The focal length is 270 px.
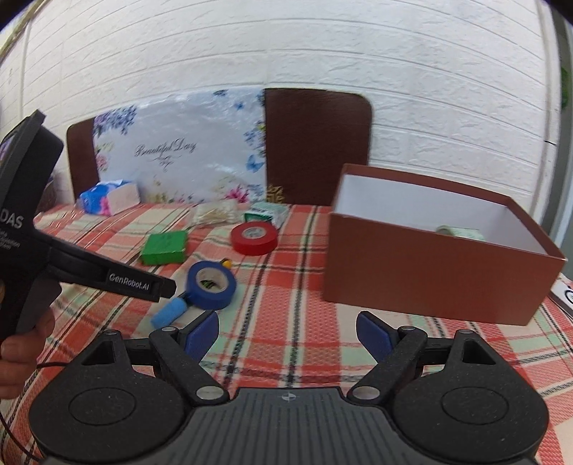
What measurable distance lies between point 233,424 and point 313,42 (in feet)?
1.871

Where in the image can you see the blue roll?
(211, 284)

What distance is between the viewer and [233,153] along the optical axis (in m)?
0.508

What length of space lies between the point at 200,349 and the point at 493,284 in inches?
10.50

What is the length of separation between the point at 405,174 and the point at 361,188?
6.9cm

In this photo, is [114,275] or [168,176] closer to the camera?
[114,275]

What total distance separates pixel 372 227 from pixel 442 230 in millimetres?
115

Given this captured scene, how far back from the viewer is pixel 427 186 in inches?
13.70

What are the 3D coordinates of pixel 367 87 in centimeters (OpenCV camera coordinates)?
(15.1, -32.0, 43.2)

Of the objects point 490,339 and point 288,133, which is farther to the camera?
point 288,133

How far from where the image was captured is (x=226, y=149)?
50.6cm

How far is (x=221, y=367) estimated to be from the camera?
0.202 m

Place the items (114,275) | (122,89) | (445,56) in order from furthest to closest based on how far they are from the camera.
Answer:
(122,89), (445,56), (114,275)

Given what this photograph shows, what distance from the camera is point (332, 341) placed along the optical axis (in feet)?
0.764

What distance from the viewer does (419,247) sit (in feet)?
0.698

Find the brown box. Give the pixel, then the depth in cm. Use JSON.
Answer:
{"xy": [430, 272], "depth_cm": 22.4}

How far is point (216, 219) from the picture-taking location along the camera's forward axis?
17.02 inches

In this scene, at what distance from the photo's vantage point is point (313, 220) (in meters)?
0.451

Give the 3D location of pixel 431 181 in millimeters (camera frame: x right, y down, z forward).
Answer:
(206, -102, 343)
